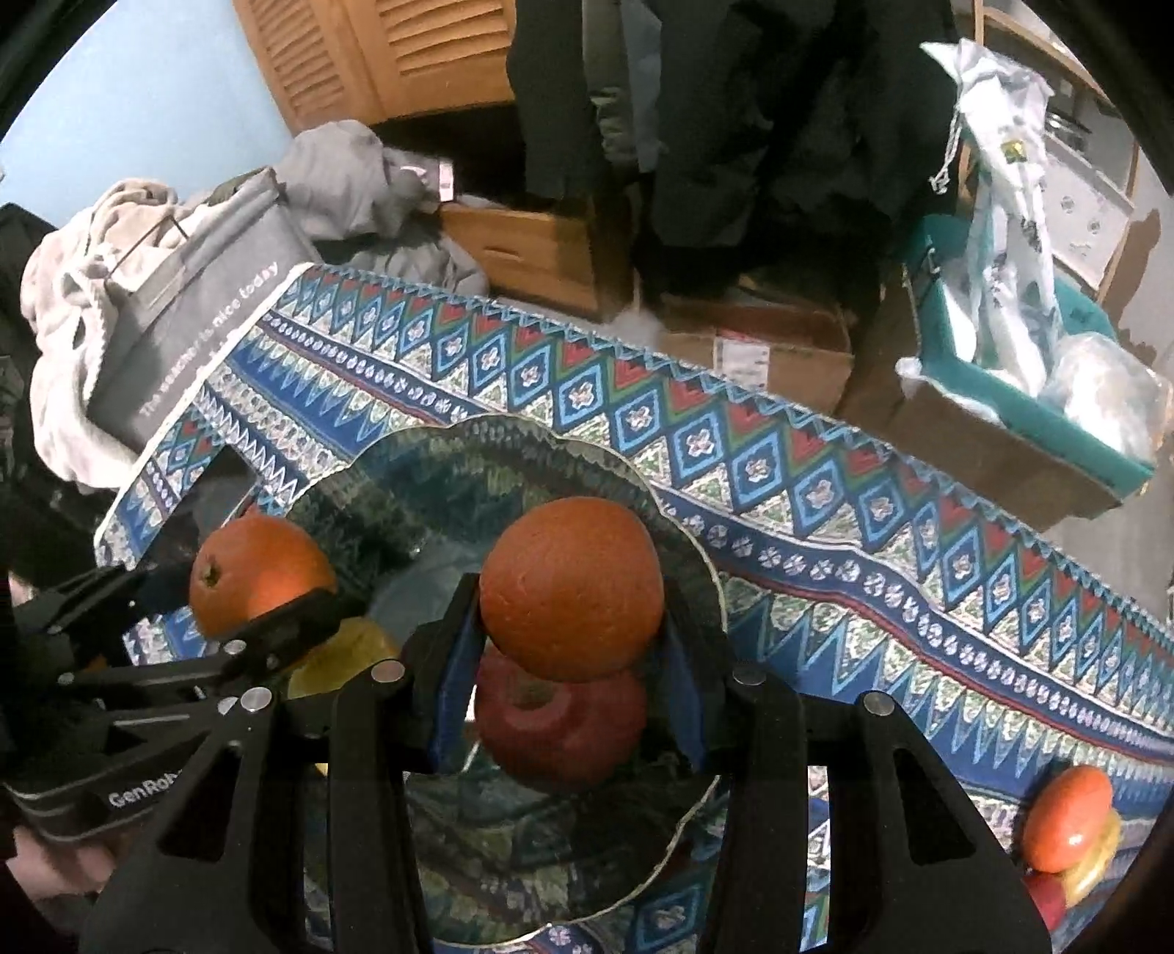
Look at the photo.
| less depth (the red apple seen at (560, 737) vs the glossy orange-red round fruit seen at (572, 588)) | glossy orange-red round fruit |
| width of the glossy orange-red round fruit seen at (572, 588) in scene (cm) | 4.2 |
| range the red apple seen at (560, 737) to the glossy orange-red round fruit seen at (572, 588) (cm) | 7.7 |
